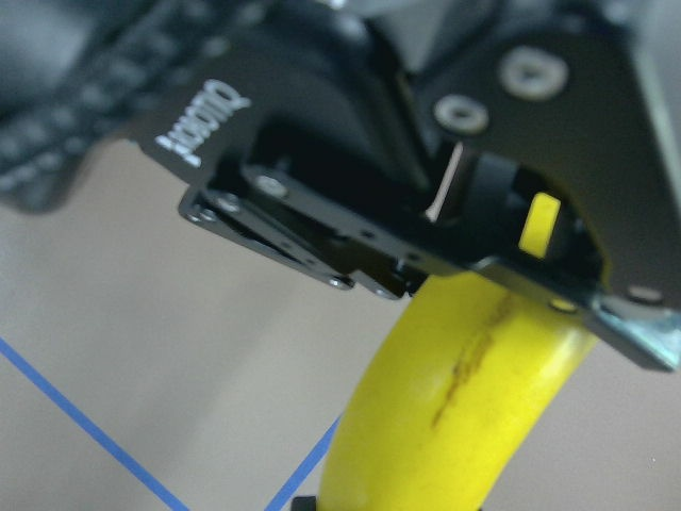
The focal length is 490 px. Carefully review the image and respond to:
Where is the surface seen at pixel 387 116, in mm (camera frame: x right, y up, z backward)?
(7, 21, -76)

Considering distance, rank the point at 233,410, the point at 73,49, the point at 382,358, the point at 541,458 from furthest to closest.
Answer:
the point at 233,410 > the point at 541,458 > the point at 382,358 > the point at 73,49

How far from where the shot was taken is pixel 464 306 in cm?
11.2

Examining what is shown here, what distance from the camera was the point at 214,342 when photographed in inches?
16.26

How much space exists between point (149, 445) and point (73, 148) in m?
0.41

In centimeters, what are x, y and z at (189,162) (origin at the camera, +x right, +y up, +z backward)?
(-3.5, 2.1, -11.3)

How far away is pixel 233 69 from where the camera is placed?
0.257 ft

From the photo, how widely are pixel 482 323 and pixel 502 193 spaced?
32mm

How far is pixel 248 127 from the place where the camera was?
0.09m

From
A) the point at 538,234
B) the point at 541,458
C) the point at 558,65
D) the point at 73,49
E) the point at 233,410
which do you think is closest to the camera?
the point at 558,65

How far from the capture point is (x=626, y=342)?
103mm

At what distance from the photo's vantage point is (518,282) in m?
0.10

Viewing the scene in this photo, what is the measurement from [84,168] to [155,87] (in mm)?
32

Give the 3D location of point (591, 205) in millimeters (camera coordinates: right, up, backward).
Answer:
(34, 7, -67)

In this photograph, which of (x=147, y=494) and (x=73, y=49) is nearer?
(x=73, y=49)

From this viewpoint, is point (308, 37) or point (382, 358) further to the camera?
point (382, 358)

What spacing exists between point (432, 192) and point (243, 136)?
0.123 feet

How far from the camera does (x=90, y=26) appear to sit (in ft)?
0.23

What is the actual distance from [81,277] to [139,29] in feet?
1.39

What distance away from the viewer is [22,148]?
2.85 inches

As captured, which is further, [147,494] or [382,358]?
[147,494]

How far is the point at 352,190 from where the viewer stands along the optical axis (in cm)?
8.9
